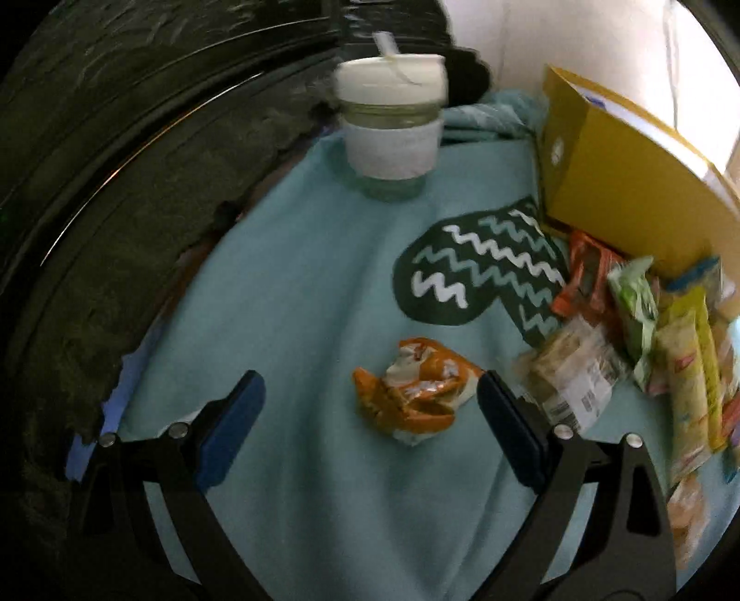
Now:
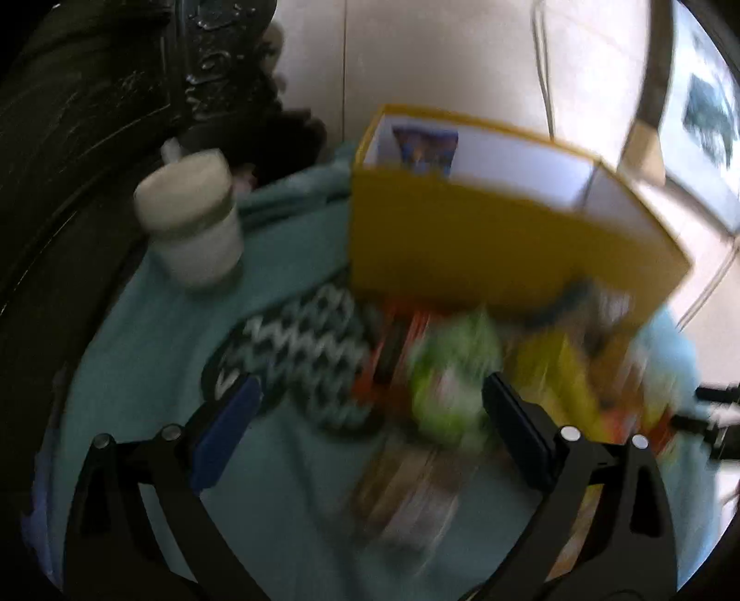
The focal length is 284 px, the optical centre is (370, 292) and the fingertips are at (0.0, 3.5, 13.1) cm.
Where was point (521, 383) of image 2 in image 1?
[677, 328]
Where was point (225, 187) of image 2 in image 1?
[442, 91]
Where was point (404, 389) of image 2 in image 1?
[614, 309]
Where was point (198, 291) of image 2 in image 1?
[384, 189]
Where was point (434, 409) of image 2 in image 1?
[636, 330]
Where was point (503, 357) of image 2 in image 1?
[656, 306]
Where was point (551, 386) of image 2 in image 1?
[698, 335]
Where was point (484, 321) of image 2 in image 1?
[645, 273]
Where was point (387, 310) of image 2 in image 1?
[574, 243]
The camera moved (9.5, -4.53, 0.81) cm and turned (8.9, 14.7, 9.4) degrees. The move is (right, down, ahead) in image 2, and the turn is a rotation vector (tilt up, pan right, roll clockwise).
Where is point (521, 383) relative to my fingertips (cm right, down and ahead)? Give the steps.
Match in image 1: (677, 328)
Lens distortion: too large to triangulate
Depth ≈ 15.3 cm
Right of the camera ≈ 9.5 cm
Down from the camera ≈ 5.7 cm
Offset = (right, down, depth) - fingertips = (9.5, 5.7, 15.3) - (0.0, 3.5, 13.1) = (9.5, 2.2, 2.2) cm
If I closed now, would that point be between the fingertips? no
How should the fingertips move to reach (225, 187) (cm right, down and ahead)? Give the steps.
Match in image 1: (442, 91)
Lens distortion: too large to triangulate
Depth ≈ 18.4 cm
Right of the camera ≈ -11.0 cm
Down from the camera ≈ -7.9 cm
Offset = (right, down, depth) - fingertips = (-11.0, -7.9, 18.4) - (0.0, 3.5, 13.1) = (-11.0, -11.4, 5.3) cm
If I closed now, would that point be between the fingertips? no
